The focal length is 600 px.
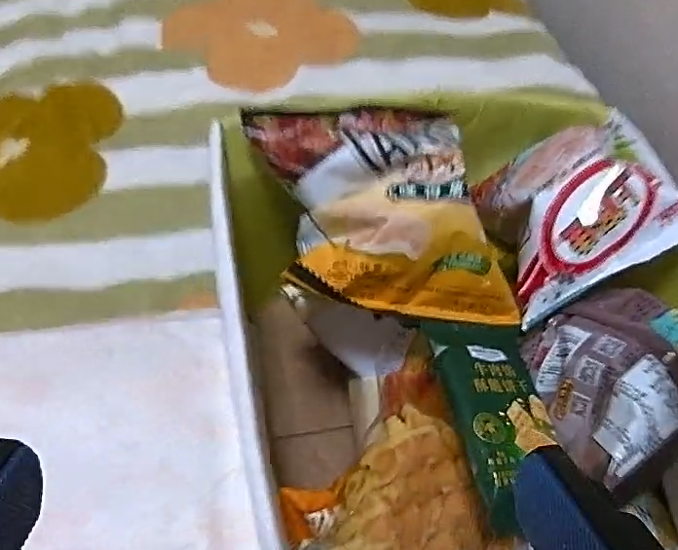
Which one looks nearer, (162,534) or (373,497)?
(373,497)

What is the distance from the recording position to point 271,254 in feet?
1.040

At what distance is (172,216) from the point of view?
634 mm

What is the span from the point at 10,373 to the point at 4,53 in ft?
2.206

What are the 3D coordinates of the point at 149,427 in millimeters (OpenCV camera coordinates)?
(-104, 85, 312)

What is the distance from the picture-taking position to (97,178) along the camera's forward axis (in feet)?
2.134

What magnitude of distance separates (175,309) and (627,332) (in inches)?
17.20

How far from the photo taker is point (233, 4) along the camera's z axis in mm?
865

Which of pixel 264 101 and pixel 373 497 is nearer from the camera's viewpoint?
pixel 373 497

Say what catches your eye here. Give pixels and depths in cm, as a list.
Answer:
- pale pink towel [55,461]: 29.2 cm
- brown bag [622,387]: 20.7 cm
- yellow chip bag [398,232]: 23.6 cm
- green packet [491,426]: 21.9 cm

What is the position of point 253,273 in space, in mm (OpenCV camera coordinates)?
(-46, -1, 319)

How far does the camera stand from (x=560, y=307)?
10.39 inches

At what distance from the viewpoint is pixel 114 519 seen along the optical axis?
11.02 inches

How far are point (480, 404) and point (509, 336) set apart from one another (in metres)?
0.047

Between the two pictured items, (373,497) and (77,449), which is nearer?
(373,497)

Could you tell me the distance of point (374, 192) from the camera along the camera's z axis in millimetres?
246

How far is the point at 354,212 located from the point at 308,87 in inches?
22.97

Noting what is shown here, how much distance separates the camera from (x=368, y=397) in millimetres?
285
